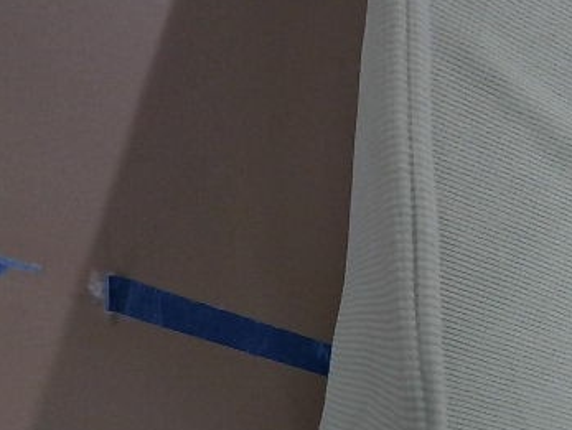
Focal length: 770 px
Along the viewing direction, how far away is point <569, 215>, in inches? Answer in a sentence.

Point <569, 215> has a depth from the camera of 11.0 inches.

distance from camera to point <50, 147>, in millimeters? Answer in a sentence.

Point <50, 147> is at a depth of 218 millimeters.

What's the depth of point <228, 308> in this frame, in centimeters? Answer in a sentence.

The z-distance from the camera to point <228, 308> is 23.7 centimeters.

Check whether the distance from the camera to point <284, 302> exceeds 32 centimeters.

No.

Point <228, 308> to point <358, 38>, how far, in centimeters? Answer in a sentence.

As the crow flies, point <228, 308> to point <358, 38> is 9.6 centimeters.

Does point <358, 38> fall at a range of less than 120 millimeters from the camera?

No.

